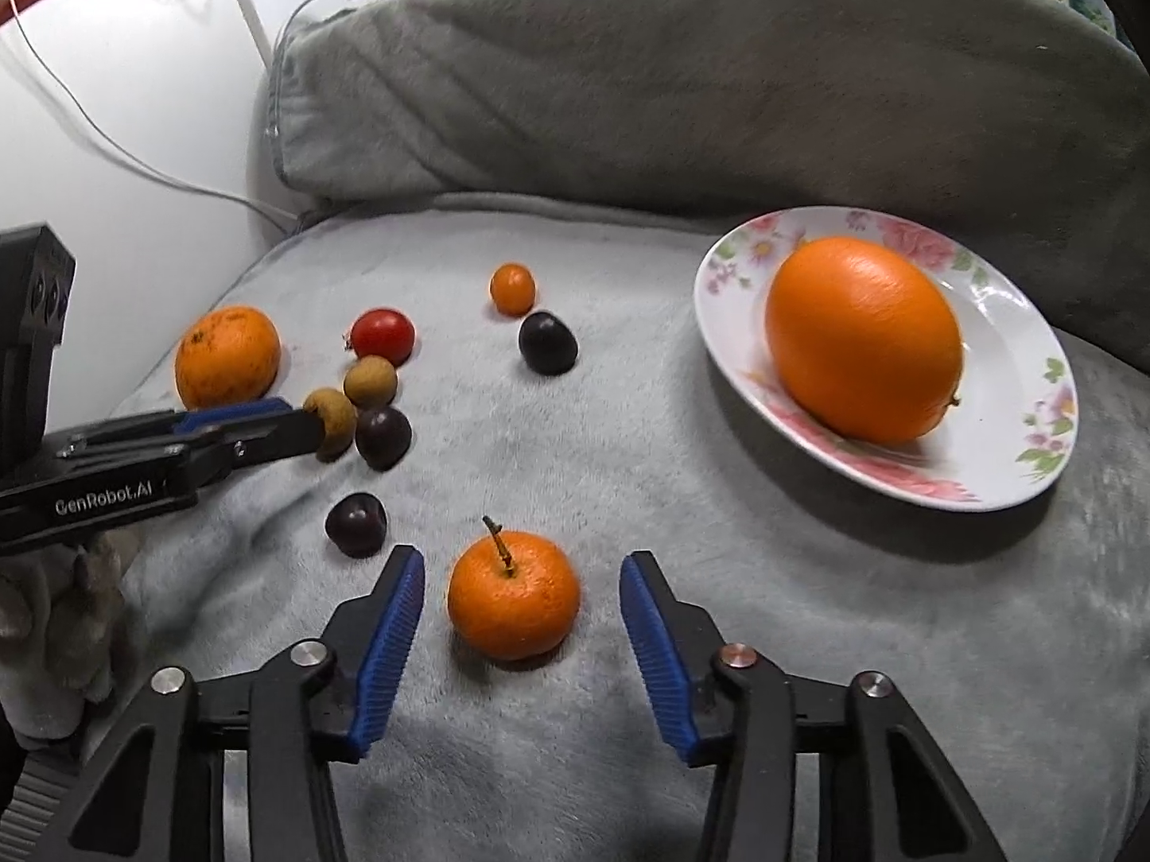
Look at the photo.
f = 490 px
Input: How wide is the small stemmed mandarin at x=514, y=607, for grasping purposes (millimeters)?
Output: 37mm.
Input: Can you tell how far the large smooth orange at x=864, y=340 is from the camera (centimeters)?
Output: 11.3cm.
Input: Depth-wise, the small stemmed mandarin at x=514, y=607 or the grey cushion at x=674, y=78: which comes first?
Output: The small stemmed mandarin.
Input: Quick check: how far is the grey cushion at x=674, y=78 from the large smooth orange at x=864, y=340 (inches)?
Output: 7.1in.
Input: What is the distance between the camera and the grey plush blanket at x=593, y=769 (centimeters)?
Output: 10.7cm.
